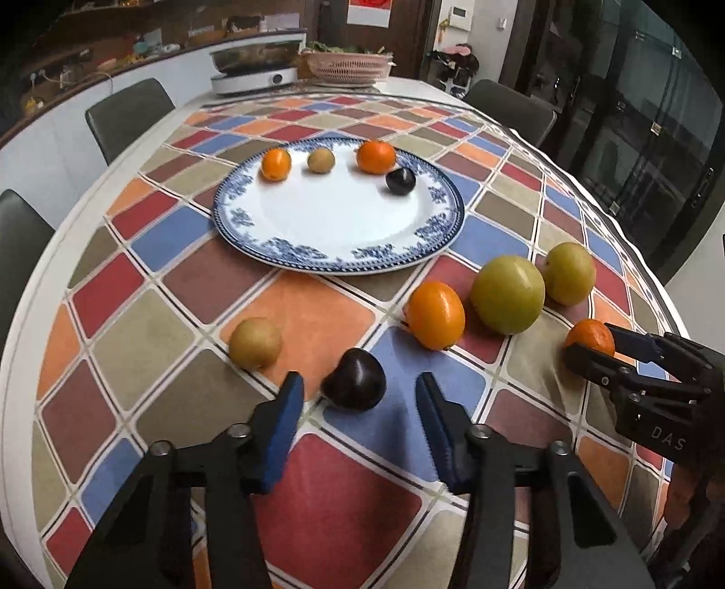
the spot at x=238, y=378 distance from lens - 0.13 m.
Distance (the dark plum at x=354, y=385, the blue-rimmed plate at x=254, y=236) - 0.13 m.
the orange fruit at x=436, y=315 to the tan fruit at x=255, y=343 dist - 0.09 m.
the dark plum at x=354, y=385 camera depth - 0.12 m.
